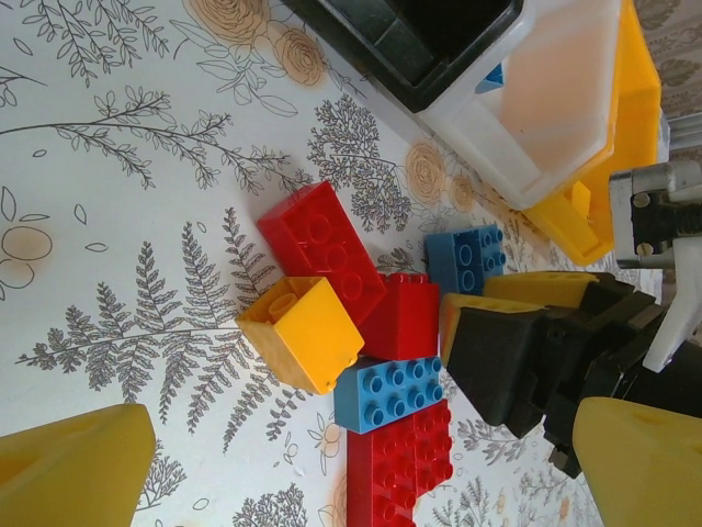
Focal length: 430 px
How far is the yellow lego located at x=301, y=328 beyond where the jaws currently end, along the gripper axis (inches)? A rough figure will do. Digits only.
3
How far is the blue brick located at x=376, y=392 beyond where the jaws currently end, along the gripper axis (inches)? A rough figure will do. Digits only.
4
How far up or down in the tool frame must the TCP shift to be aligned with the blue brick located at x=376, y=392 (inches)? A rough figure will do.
3 down
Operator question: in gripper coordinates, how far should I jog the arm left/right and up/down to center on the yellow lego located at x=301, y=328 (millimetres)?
23 to the left; 25 down
